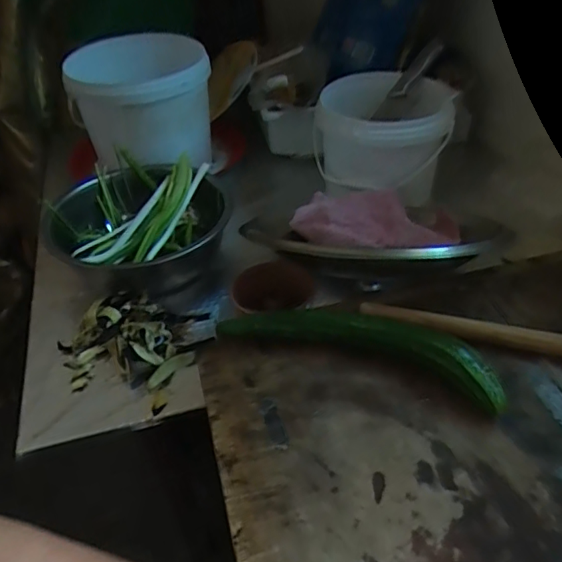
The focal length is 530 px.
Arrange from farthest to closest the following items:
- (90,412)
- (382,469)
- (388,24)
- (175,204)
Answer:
(388,24) > (175,204) > (90,412) > (382,469)

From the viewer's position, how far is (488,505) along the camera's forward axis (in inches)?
16.29

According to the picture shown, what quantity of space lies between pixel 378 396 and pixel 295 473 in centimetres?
11.0

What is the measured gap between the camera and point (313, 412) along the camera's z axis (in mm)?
486

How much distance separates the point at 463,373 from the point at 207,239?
1.194 ft

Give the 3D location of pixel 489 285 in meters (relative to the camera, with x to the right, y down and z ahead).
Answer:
(0.244, 0.005, 0.619)

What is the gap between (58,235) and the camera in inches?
31.46

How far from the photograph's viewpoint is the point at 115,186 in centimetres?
82.4

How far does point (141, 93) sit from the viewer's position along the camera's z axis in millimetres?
883

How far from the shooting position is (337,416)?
1.580 feet

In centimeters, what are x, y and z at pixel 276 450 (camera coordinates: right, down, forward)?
(-0.4, 14.7, 45.8)

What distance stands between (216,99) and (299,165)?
0.25 meters

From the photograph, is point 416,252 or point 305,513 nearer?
point 305,513

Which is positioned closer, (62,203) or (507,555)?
(507,555)

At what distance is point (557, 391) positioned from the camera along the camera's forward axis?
0.49 meters

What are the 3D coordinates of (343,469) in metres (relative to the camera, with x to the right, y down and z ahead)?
(0.052, 0.157, 0.442)

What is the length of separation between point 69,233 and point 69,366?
240 mm

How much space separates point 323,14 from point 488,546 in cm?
103.6

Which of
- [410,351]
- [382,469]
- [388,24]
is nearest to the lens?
[382,469]

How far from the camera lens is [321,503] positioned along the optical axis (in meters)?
0.42

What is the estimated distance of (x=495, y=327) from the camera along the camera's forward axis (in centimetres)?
52.4

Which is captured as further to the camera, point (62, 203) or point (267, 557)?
point (62, 203)

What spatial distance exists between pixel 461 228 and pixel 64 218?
0.58 m
